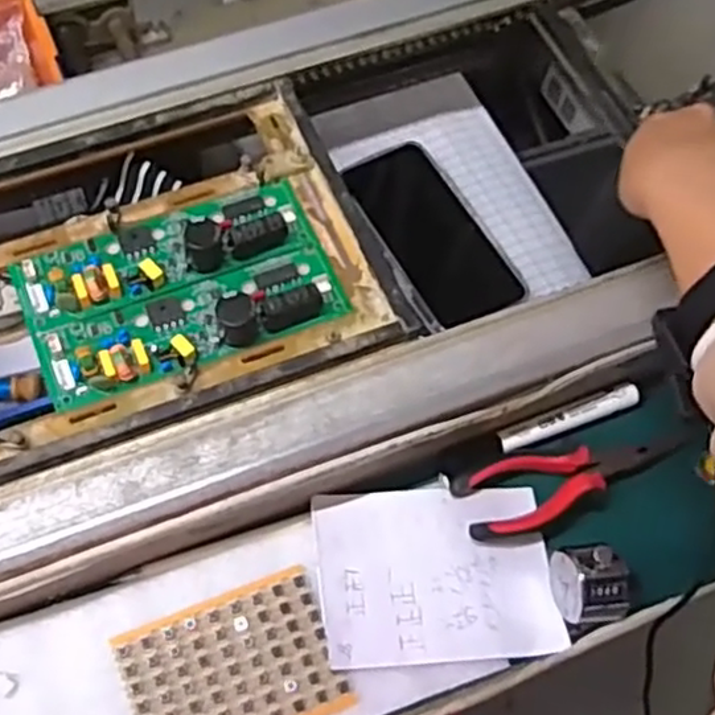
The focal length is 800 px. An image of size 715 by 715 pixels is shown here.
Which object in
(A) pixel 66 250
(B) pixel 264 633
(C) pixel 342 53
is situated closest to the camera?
(B) pixel 264 633

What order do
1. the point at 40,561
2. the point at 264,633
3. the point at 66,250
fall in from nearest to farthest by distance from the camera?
the point at 40,561
the point at 264,633
the point at 66,250

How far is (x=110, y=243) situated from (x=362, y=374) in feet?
0.627

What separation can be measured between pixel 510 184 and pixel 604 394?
0.232 meters

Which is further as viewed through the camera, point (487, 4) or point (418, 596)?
point (487, 4)

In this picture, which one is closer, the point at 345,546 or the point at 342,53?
the point at 345,546

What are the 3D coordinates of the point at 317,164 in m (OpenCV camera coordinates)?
(-0.030, -0.129, 0.567)

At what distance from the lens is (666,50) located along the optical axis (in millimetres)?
1214

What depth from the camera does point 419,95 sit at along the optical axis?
73.7 cm

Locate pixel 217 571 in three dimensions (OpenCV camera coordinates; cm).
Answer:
(-8.6, 13.1, 47.0)

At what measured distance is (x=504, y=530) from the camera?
19.30 inches

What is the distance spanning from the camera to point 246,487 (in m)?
0.446

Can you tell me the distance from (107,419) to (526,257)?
364 mm

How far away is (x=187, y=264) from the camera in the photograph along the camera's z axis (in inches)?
20.43

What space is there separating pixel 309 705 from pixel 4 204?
1.348 ft

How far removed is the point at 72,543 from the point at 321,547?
150mm

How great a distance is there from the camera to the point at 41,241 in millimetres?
515

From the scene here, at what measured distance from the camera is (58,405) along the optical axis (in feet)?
1.519

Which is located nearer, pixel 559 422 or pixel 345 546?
pixel 345 546

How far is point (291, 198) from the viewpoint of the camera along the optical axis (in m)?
0.558

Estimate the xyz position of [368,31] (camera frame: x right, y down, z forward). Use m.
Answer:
(0.004, -0.241, 0.640)

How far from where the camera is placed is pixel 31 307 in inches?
19.25

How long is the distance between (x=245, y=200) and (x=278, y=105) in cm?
8.5
